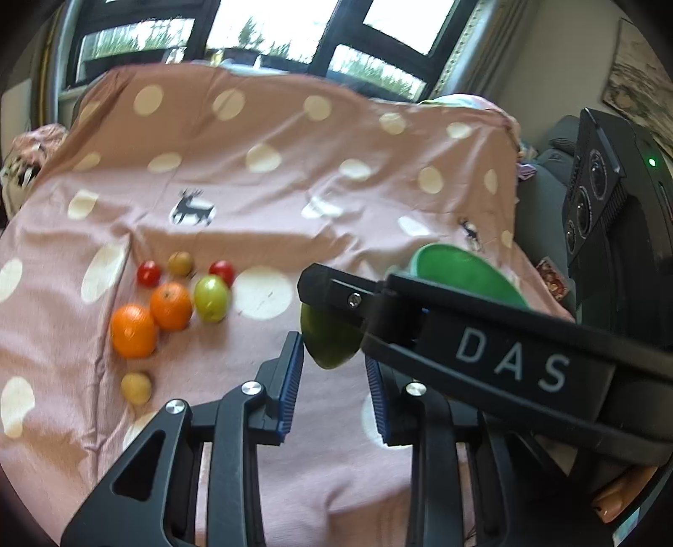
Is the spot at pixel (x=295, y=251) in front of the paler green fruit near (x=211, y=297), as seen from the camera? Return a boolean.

false

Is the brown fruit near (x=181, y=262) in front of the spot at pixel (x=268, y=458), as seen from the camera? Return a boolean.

false

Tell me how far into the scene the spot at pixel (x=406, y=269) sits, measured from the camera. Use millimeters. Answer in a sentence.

The estimated depth of the spot at pixel (x=406, y=269) from the camera is 372 millimeters.

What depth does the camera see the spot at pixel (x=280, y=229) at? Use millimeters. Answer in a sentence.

The spot at pixel (x=280, y=229) has a depth from the camera of 294 millimeters.

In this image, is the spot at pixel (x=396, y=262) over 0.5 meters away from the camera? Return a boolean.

false

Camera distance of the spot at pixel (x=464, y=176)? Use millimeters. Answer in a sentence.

The depth of the spot at pixel (x=464, y=176) is 558 millimeters.

